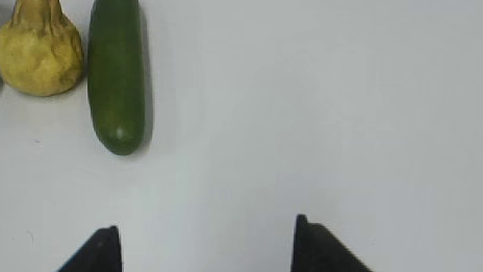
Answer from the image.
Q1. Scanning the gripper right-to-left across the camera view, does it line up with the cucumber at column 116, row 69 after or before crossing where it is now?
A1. after

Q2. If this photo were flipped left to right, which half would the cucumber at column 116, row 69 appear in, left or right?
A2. right

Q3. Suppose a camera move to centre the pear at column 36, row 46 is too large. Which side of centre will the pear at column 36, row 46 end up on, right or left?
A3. right

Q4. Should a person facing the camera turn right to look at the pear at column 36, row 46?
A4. yes

